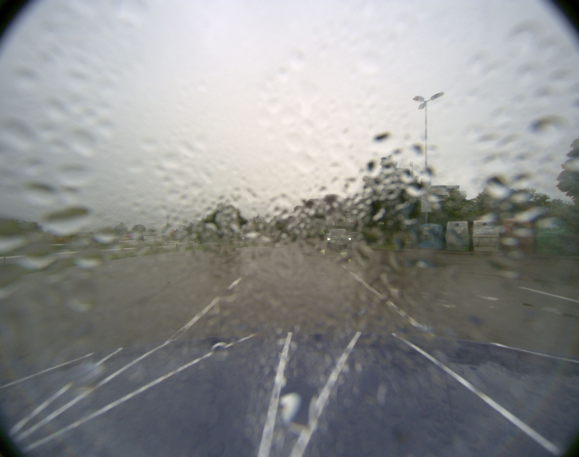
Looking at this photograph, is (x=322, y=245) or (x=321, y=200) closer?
(x=322, y=245)

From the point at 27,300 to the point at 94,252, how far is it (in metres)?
25.8

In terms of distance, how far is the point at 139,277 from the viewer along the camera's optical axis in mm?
7540

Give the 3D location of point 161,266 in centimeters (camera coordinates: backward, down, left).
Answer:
(-967, 170, 612)

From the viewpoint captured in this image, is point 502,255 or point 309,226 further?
point 309,226

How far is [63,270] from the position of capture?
29.1 ft

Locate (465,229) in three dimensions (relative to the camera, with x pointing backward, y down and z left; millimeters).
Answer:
(-11173, -82, -9618)

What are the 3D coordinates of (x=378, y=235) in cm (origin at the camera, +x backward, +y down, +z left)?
(-3836, 84, -1665)

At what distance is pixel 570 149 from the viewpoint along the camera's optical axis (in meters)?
11.5

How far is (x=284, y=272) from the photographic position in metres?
7.96

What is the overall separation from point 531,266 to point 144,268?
16.1 meters

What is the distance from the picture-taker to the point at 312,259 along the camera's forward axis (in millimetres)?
11215

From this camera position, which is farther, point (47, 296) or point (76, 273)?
point (76, 273)

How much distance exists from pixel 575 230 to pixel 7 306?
19.0 meters

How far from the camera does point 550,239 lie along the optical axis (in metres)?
9.01

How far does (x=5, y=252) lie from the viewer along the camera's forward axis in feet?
72.9

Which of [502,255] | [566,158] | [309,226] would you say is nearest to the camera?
[502,255]

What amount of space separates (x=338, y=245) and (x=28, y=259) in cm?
2906

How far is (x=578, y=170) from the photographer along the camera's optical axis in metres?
11.2

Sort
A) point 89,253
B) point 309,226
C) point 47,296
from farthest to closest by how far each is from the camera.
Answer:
point 309,226 → point 89,253 → point 47,296

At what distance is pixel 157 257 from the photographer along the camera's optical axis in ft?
42.0

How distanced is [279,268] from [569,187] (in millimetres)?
17329

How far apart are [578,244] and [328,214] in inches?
2119
